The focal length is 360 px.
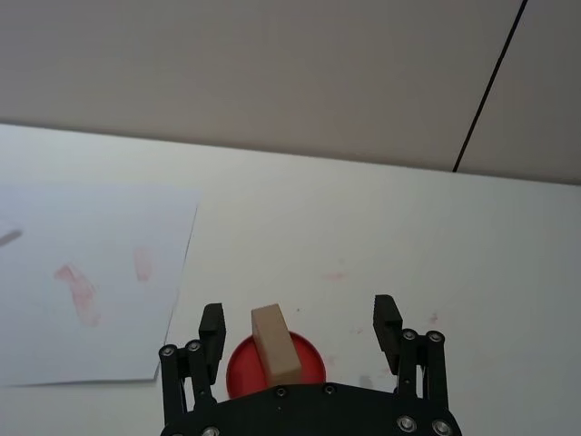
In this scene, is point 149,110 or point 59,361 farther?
point 149,110

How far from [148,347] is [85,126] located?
302mm

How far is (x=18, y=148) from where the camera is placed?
1.246 ft

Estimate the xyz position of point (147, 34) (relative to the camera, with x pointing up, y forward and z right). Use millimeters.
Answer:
(181, 347, -142)

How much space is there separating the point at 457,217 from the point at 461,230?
0.058ft

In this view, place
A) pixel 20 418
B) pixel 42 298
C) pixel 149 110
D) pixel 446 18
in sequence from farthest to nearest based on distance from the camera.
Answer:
pixel 149 110
pixel 446 18
pixel 42 298
pixel 20 418

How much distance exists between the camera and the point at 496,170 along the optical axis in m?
0.448

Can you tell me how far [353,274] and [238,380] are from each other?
13.8 centimetres

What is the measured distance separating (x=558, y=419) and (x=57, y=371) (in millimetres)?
340

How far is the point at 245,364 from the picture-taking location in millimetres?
223

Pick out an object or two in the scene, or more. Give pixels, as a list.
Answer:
- stamp [275, 357]

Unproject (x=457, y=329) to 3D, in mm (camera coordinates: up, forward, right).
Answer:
(-89, 285, 132)

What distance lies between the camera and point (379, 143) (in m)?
0.425

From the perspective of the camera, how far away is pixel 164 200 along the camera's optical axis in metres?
0.348

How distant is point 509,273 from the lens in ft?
1.084

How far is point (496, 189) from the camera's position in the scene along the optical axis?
41.2cm

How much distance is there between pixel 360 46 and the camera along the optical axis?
0.347 meters

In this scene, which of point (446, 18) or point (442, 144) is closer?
point (446, 18)
